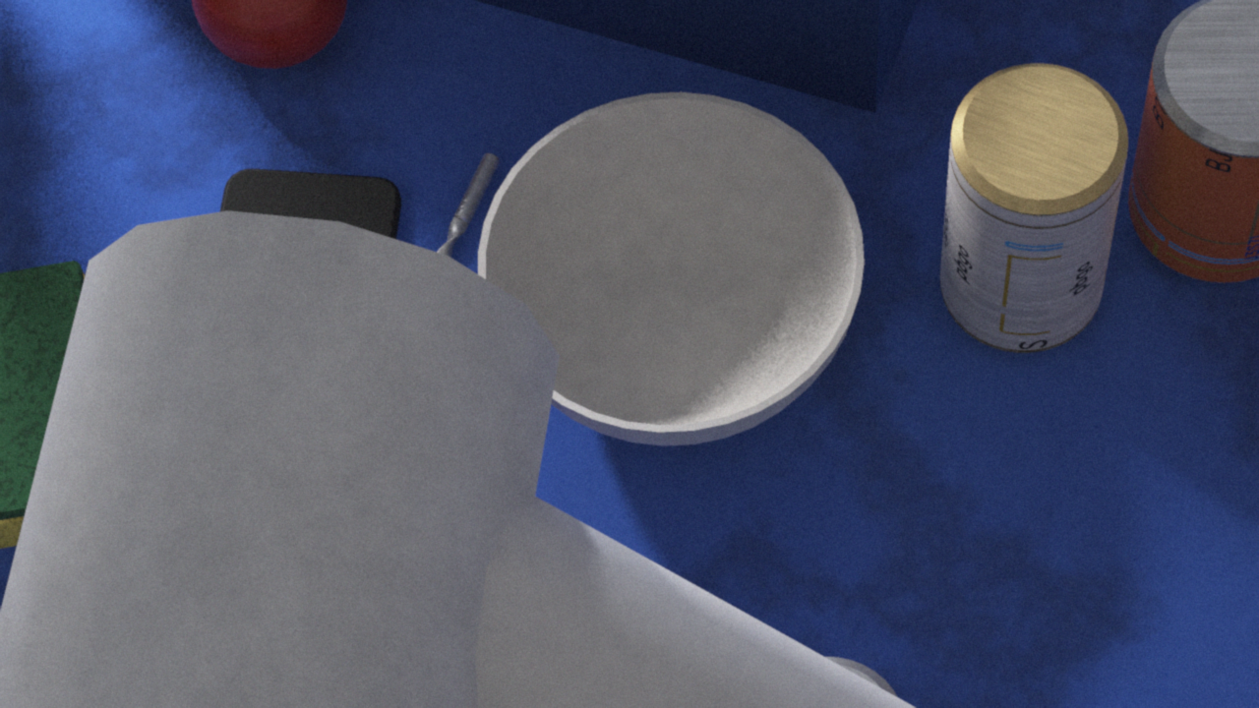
**I'd like to know the width of the can at column 1031, row 206.**
Around 0.06 metres.

**Can you estimate how far the drill bit at column 470, row 201 is from the bowl at column 678, row 264?**
Around 0.09 metres.

